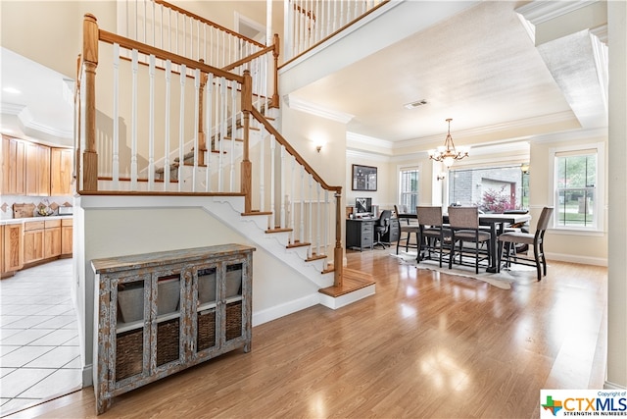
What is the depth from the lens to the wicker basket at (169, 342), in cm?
180.2
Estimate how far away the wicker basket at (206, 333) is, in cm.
196.9
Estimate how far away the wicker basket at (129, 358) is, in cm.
165.8
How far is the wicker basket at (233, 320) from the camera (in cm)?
211.5
